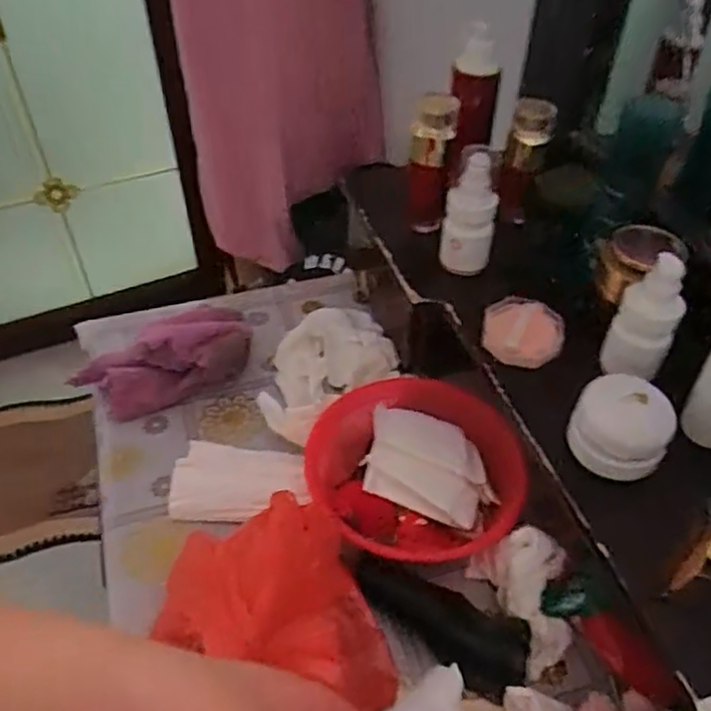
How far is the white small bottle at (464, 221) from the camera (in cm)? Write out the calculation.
Edges: (479, 151), (460, 276)
Actual span ~ 10.5 cm
Span in pixels = sqrt((479 - 460)**2 + (276 - 151)**2) = 126 px
Focal length ~ 690 px
Distance = focal length * actual span / span in pixels = 690 * 10.5 / 126 = 57.5 cm
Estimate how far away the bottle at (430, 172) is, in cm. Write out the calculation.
Edges: (439, 92), (417, 232)
Actual span ~ 12.6 cm
Span in pixels = sqrt((439 - 417)**2 + (232 - 92)**2) = 142 px
Distance = focal length * actual span / span in pixels = 690 * 12.6 / 142 = 61.2 cm
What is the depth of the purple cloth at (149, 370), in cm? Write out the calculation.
Edges: (77, 386), (241, 313)
Actual span ~ 17.2 cm
Span in pixels = sqrt((241 - 77)**2 + (386 - 313)**2) = 180 px
Distance = focal length * actual span / span in pixels = 690 * 17.2 / 180 = 65.9 cm
